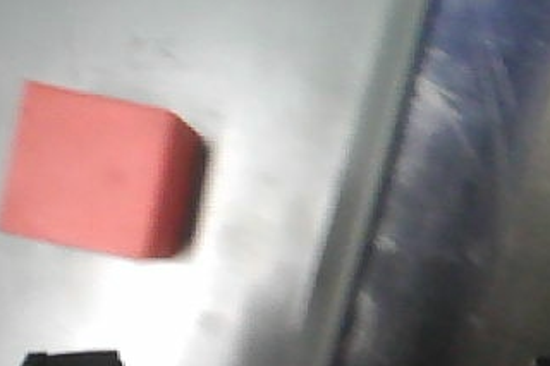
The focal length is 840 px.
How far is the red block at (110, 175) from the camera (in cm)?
19.9
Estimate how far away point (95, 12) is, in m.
0.22
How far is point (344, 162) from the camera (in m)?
0.22
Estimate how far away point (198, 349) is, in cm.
21.5
